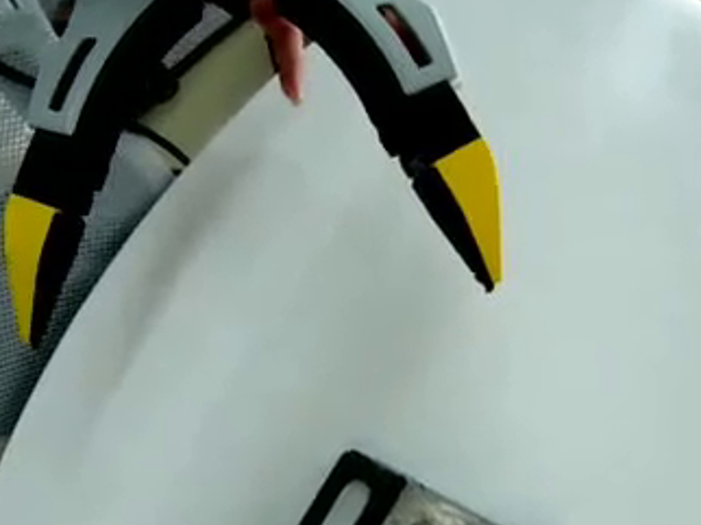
Question: How far does the spot at pixel [138, 157] lie from the point of view of this shot (centimeters)?
Answer: 26.7

Question: How far does the camera sit from the spot at pixel [499, 262] (centimeters)?
Answer: 15.8

Question: What's the distance from my viewpoint to the spot at pixel [116, 521] (centimeters)?
Answer: 18.3

Question: Which one is more in the foreground, the spot at pixel [210, 486] or the spot at pixel [220, 105]?
Answer: spot at pixel [210, 486]

Question: How far is the spot at pixel [94, 55] from where the picture was taken (centimeters)?
Answer: 12.4

Question: what depth is the spot at pixel [88, 105] at
Report lengths in centimeters.
Answer: 12.7

Question: What is the Euclidean distance between the spot at pixel [94, 55] and the spot at pixel [138, 157] (centimeters)?
Answer: 15.2

